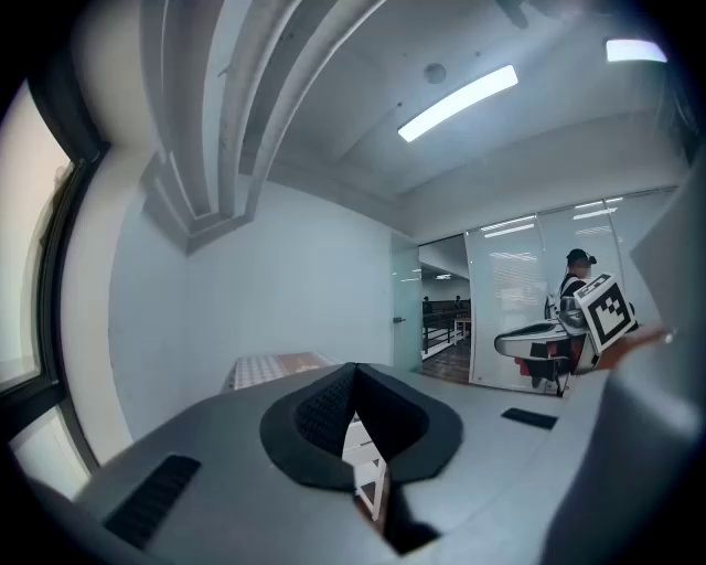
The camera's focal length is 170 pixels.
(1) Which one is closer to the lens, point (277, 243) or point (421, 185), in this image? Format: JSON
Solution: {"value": "point (277, 243)"}
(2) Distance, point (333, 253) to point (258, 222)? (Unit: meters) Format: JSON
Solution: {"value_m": 0.87}
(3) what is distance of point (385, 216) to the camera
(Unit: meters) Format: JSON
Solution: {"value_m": 2.72}
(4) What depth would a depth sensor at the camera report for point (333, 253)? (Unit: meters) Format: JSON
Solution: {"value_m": 1.91}
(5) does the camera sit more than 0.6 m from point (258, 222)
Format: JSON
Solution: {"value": true}
